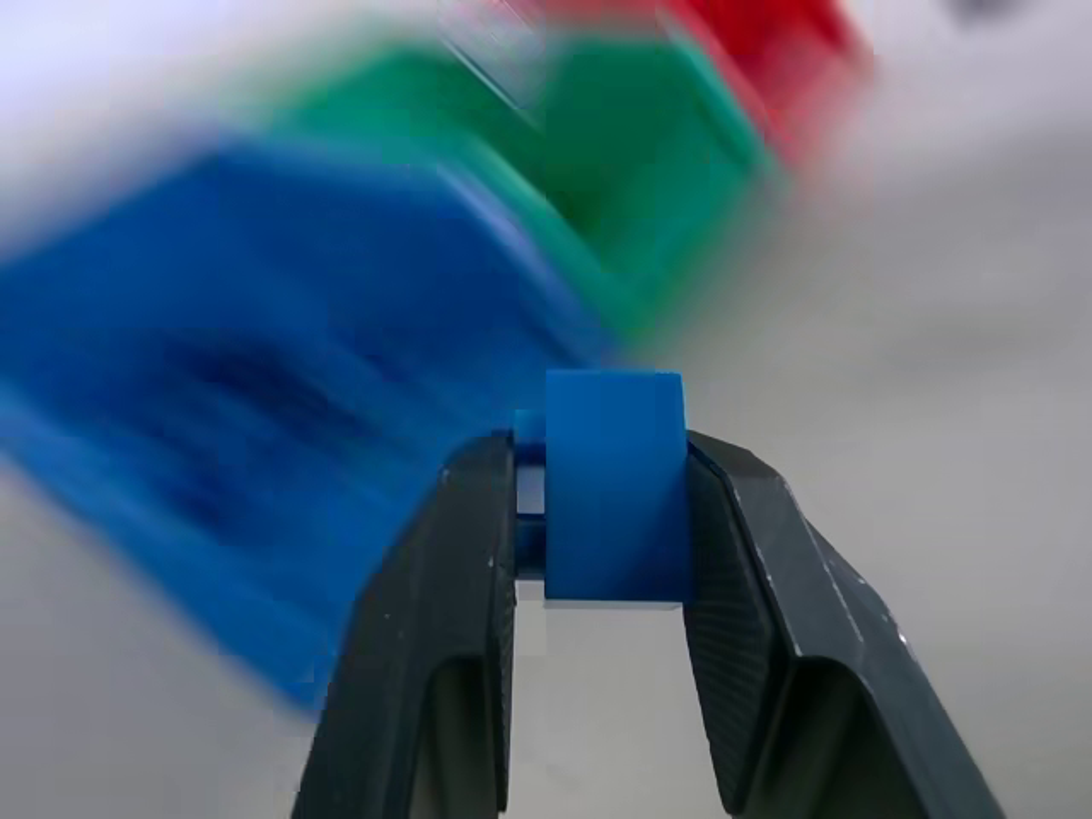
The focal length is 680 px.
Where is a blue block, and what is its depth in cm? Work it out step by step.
Position in the image: (615, 487)
Edge pixels: (601, 370), (604, 600)
Size in pixels = sqrt((604 - 601)^2 + (600 - 370)^2) = 230 px
True size: about 2.9 cm
Depth = focal length * true size / size in pixels = 680 * 2.9 / 230 = 8.6 cm
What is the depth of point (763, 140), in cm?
26.4
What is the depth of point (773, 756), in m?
0.062
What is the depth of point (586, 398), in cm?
8.8
